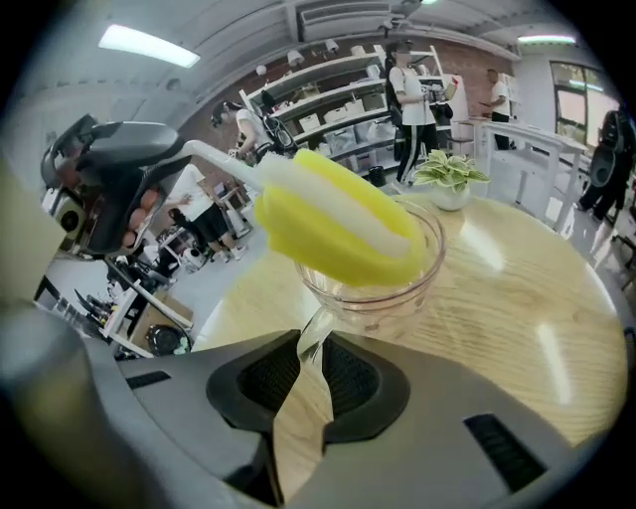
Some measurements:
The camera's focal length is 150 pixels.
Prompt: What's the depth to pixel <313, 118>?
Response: 159.0 centimeters

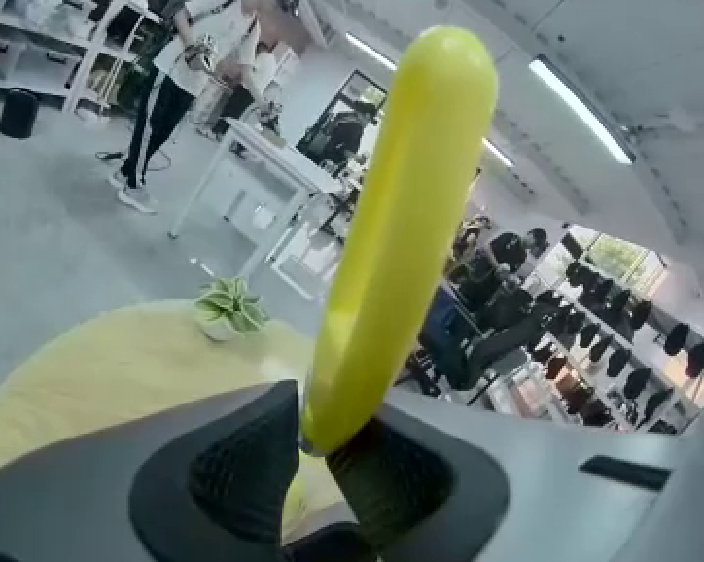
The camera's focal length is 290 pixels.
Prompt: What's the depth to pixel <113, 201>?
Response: 129.3 centimeters

